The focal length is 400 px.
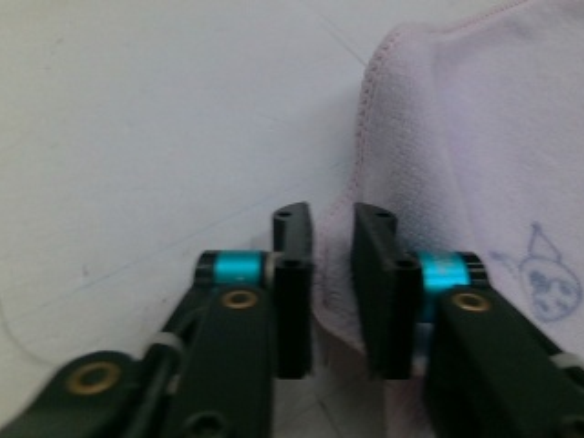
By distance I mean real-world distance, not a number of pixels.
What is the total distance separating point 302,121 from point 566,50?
0.123 m

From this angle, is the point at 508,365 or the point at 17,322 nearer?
the point at 508,365

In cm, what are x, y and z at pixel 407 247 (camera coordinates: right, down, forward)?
(2.8, 0.7, 9.6)

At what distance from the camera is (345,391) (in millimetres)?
97

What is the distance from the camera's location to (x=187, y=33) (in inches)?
6.72

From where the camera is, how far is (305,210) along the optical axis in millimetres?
95

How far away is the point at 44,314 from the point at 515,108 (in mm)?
167

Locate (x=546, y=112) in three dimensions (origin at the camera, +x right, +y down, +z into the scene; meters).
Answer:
(0.093, -0.039, 0.144)

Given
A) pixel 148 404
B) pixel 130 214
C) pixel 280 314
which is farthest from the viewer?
pixel 130 214

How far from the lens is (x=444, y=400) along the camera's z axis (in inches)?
2.67

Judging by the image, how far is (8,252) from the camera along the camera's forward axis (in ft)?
0.374

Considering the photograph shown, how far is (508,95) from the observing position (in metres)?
0.150

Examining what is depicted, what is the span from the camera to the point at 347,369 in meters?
0.099

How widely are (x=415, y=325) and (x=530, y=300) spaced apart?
0.049 meters

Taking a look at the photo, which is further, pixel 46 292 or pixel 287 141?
pixel 287 141

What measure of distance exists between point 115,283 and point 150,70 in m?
0.091

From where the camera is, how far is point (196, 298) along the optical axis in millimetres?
75
